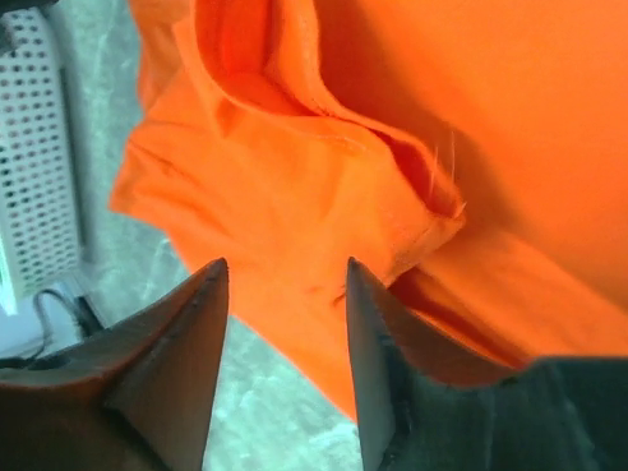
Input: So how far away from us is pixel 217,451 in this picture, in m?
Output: 0.433 m.
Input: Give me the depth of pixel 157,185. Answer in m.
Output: 0.305 m.
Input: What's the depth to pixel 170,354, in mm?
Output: 89 mm.
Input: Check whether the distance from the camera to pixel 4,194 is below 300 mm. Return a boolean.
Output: False
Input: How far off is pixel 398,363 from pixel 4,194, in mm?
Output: 476 mm.
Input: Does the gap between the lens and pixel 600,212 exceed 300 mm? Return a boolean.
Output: False
